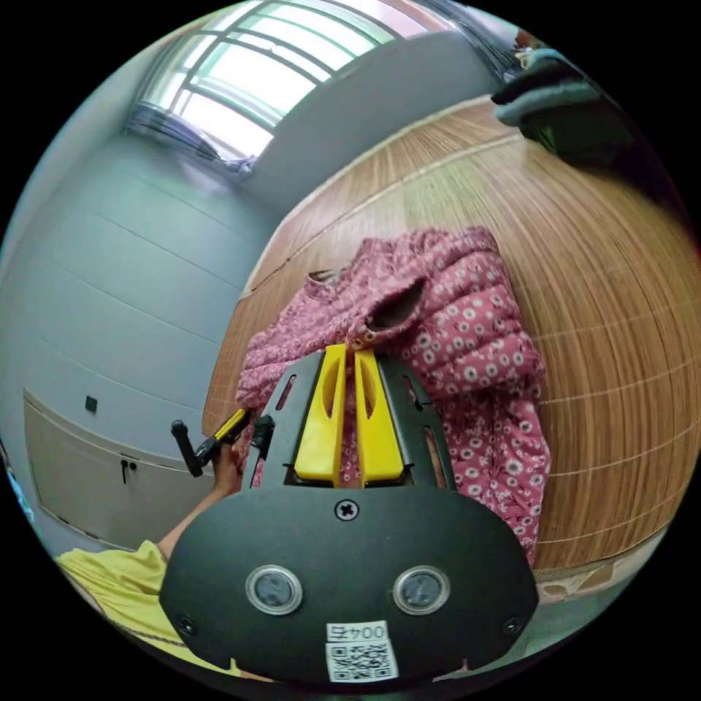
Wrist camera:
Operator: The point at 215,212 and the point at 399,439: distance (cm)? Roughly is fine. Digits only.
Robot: 245
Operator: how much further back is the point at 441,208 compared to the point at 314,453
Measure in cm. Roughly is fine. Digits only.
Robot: 26
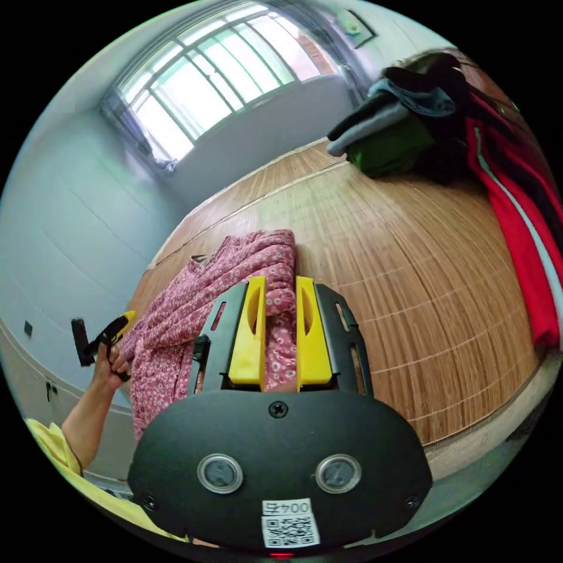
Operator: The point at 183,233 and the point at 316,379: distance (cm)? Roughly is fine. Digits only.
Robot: 133
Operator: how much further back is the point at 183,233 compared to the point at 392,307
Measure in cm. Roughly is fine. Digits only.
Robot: 86
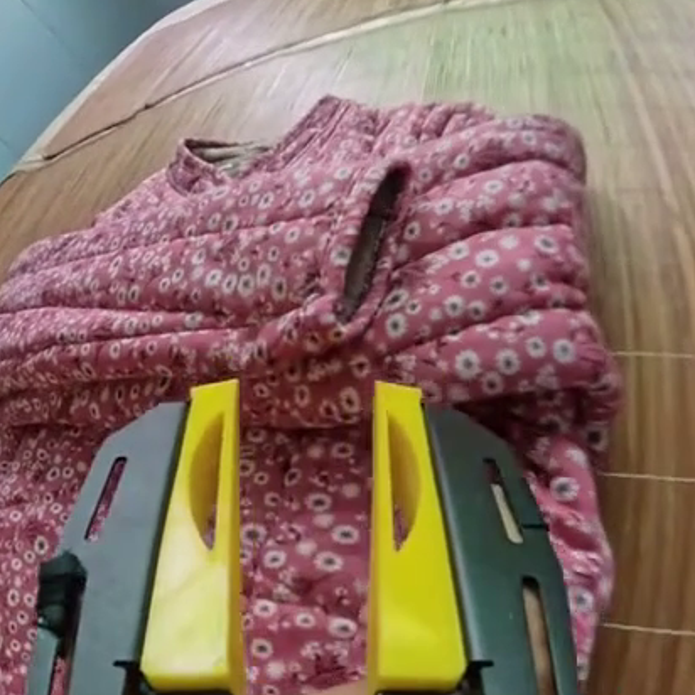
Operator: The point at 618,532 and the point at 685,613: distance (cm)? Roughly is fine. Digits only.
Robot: 5
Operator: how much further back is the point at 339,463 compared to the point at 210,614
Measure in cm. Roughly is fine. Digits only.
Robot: 17
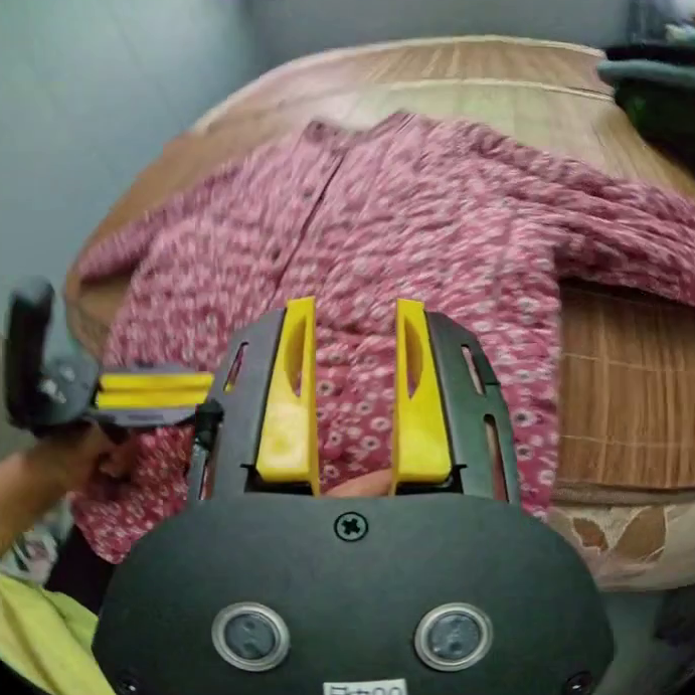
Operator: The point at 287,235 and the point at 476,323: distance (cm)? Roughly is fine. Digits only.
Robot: 25
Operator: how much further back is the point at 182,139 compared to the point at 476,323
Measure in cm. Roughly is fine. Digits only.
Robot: 67
